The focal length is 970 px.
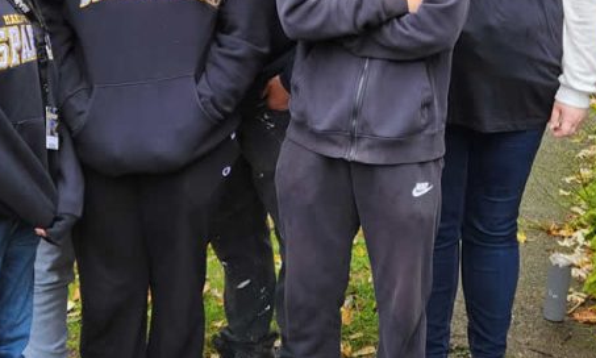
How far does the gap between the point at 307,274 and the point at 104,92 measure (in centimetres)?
78

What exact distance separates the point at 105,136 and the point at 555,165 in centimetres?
477

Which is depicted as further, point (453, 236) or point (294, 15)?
point (453, 236)

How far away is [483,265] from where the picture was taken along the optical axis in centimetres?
326

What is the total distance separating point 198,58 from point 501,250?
1.21 m

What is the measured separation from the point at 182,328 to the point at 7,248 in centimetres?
59

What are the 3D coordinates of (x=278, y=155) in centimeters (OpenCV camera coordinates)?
(-6, -8, 316)

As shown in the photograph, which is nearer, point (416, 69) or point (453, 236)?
point (416, 69)

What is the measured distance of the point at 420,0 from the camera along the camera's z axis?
2.55m

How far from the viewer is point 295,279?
113 inches

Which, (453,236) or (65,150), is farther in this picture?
(453,236)

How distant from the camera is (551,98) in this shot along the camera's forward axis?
121 inches

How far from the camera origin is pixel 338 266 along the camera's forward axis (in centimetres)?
285

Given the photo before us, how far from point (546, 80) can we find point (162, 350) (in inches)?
57.3

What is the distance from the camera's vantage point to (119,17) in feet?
8.84

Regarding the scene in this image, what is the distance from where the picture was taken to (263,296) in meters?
3.50

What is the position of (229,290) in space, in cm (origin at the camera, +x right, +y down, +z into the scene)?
(-24, 39, 350)

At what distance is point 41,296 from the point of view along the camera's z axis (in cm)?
333

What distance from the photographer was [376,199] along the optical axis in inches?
107

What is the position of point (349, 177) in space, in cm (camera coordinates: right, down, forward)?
(15, -1, 274)

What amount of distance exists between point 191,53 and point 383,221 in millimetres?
726
